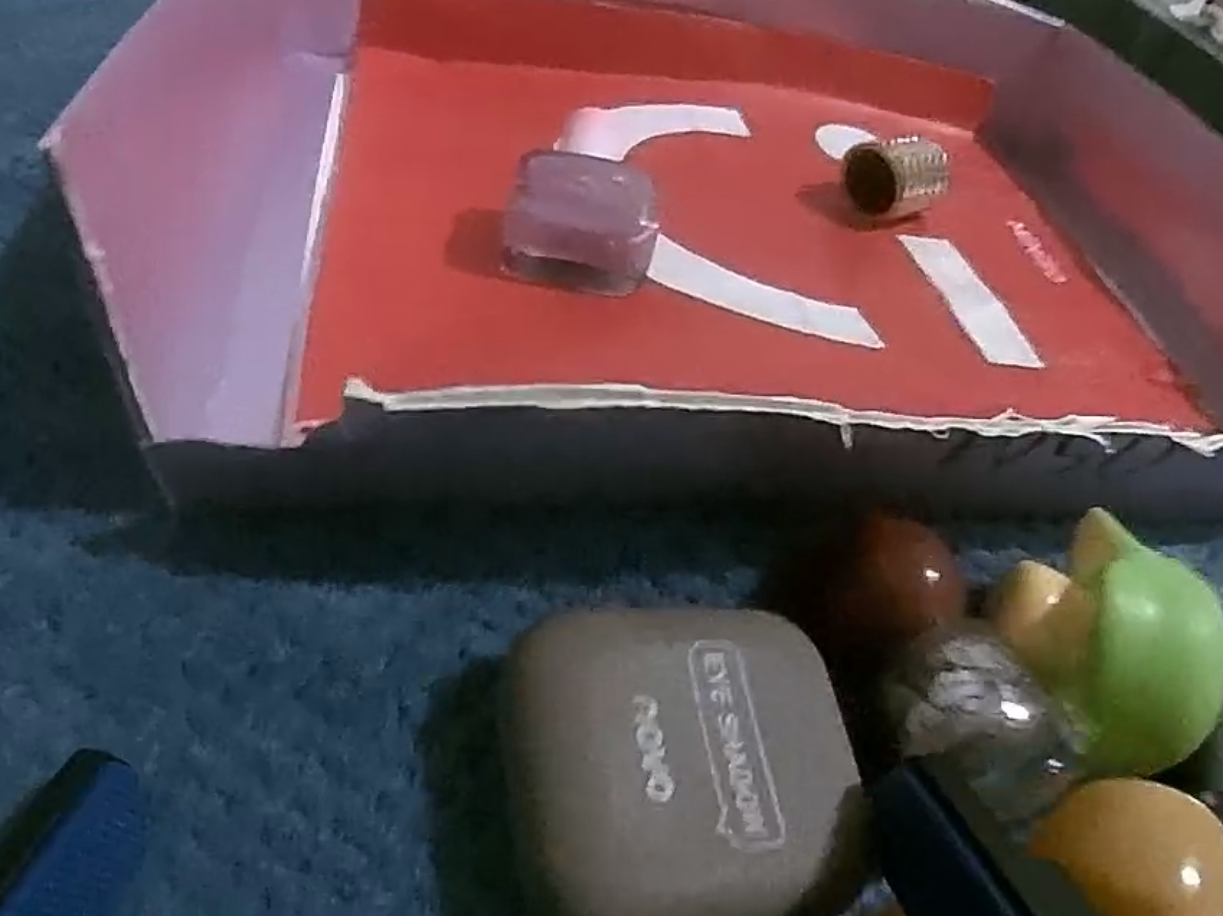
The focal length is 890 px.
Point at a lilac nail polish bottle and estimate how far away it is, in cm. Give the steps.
Location: (579, 223)
Edge pixels: (506, 209), (656, 235)
Size in pixels = sqrt((656 - 506)^2 + (235 - 209)^2) = 152 px
Physical size: about 3.4 cm
Distance from the camera = focal length * physical size / size in pixels = 890 * 3.4 / 152 = 19.9 cm
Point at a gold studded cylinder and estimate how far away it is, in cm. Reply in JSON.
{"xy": [899, 177], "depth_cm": 23.7}
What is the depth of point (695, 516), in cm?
15.8
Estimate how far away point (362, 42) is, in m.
0.281
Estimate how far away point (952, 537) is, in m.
0.160
